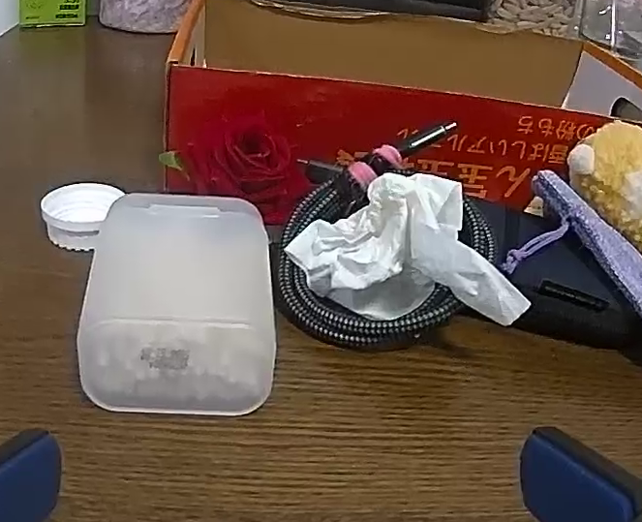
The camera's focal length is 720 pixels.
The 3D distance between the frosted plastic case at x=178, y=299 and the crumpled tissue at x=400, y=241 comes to 9 cm.
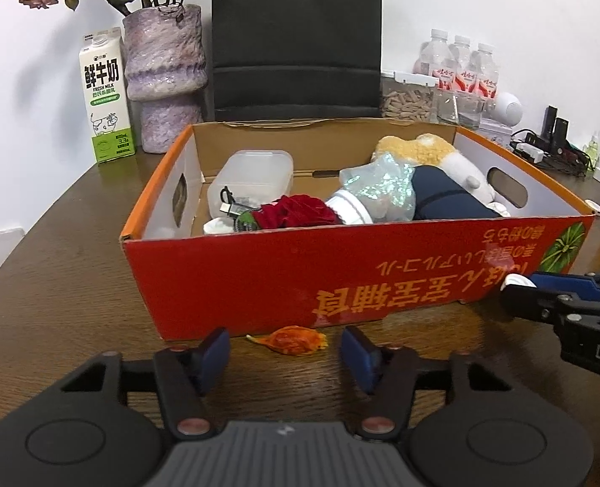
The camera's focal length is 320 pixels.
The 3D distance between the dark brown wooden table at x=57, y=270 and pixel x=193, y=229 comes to 13 cm.
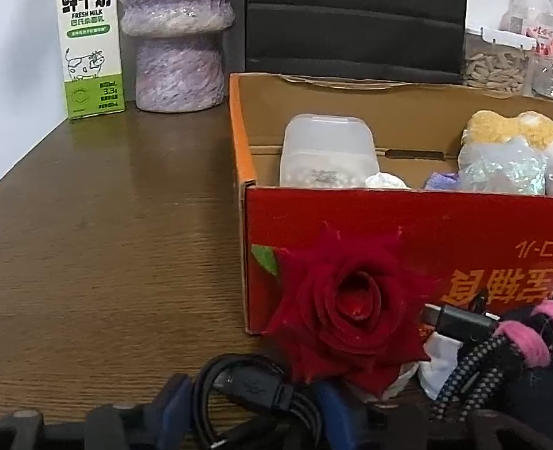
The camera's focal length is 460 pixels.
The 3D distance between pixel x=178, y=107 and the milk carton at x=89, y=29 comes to 15 cm.
